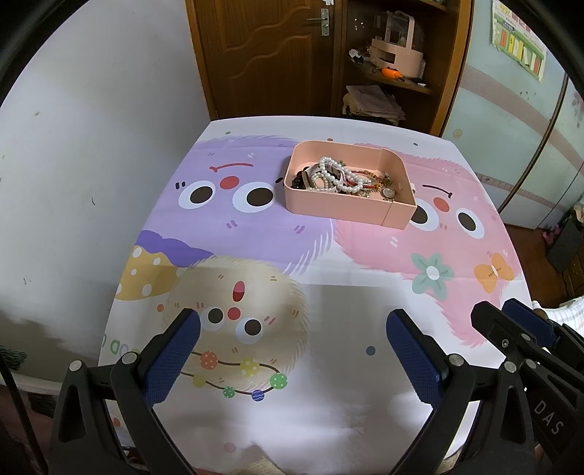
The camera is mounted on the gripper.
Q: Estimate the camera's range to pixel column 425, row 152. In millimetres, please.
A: I'd say 411 millimetres.
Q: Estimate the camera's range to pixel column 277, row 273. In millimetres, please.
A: I'd say 262 millimetres.
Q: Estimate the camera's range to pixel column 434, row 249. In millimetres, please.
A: I'd say 273 millimetres.
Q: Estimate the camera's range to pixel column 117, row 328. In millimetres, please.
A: I'd say 219 millimetres.
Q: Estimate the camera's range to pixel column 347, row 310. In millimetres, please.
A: I'd say 234 millimetres.
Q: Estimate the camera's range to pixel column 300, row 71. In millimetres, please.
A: I'd say 1080 millimetres.
